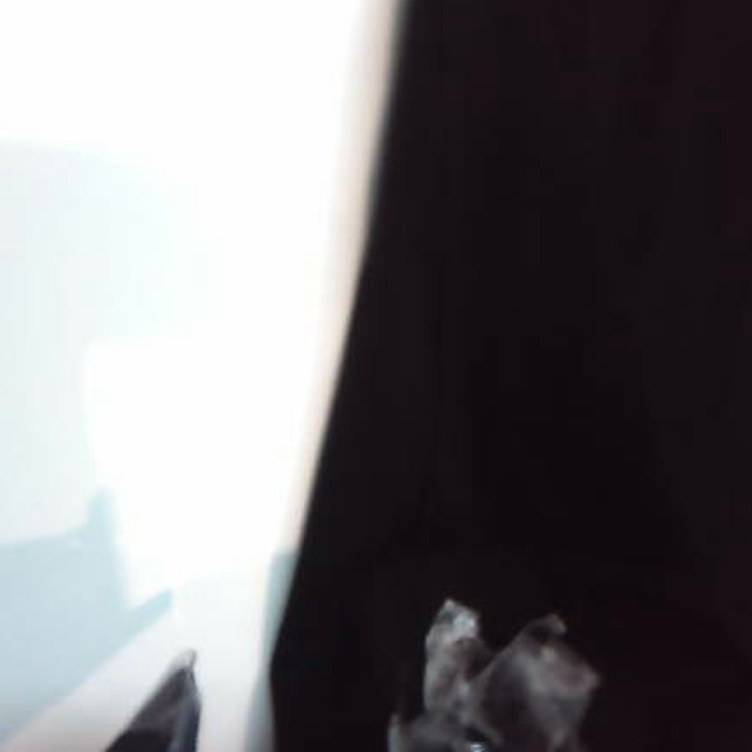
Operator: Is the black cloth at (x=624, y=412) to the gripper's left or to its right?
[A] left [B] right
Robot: B
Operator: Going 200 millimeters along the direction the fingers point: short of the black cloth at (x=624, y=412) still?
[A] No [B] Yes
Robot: A
